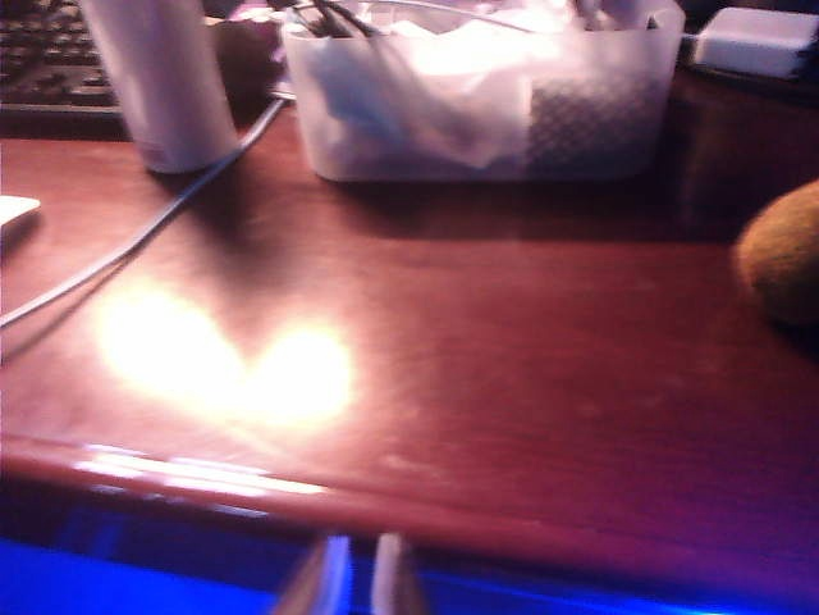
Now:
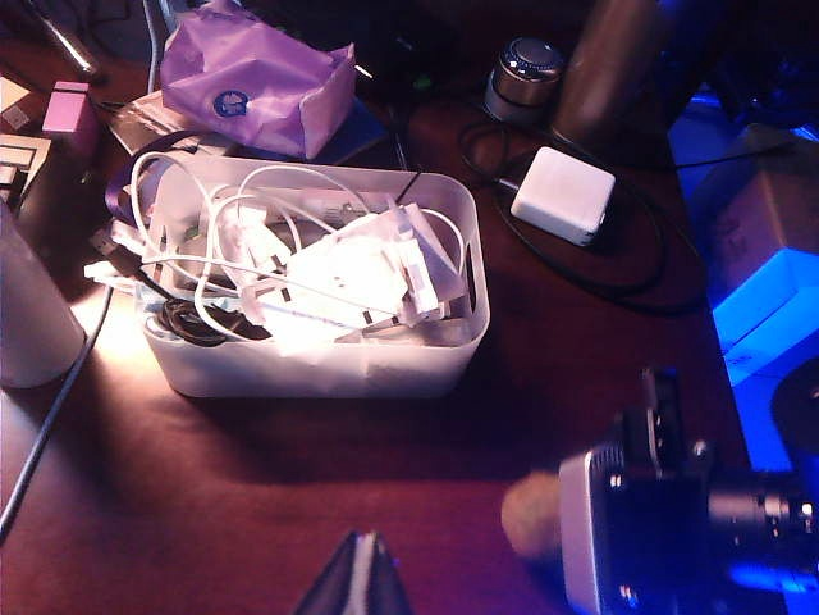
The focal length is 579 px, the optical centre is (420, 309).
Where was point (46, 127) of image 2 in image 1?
[234, 18]
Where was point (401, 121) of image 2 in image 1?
hidden
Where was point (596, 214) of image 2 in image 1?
[806, 34]
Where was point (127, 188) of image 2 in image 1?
hidden
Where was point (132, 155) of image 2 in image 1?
hidden
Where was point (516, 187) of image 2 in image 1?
[698, 37]
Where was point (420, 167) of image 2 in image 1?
hidden
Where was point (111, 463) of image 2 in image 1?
[245, 219]
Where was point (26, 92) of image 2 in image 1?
[222, 19]
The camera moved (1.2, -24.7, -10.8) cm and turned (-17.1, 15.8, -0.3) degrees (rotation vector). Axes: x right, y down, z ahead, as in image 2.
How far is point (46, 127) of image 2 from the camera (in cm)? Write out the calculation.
Match in image 1: (234, 18)
Lens distortion: small
Corrected for the turn = (234, 18) rotated by (17.1, -15.8, 0.3) degrees = (-47, -332)
Shift in y = -332 − 127 = -459 px
Pixels from centre = -332 − 309 = -641 px
Depth = (focal length × move down − pixels from centre × move ahead) ÷ shift = (579 × (-24.7) − (-641) × (-10.8)) ÷ (-459) = (-14301.3 − 6922.8) ÷ (-459) = -21224.1 ÷ (-459) = 46.2 cm
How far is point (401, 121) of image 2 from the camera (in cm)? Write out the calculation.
Match in image 1: hidden, so can't triangulate
Depth ≈ 58.2 cm
